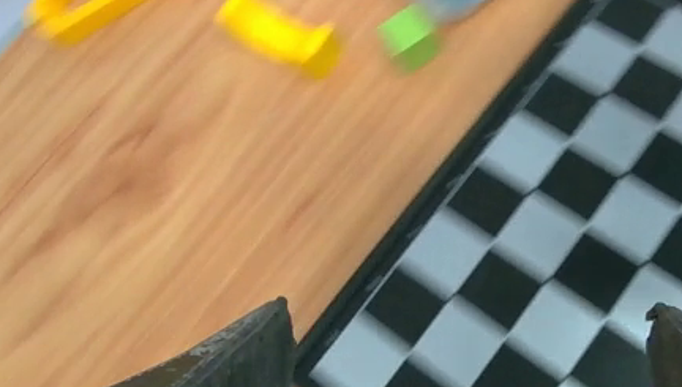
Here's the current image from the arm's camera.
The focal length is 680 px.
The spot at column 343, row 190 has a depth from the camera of 41.4 cm.
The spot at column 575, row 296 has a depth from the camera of 32.8 cm.
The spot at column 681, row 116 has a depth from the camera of 34.7 cm.
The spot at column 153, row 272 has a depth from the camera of 43.1 cm.
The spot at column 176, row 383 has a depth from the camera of 10.1 cm.
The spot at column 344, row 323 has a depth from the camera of 36.1 cm.
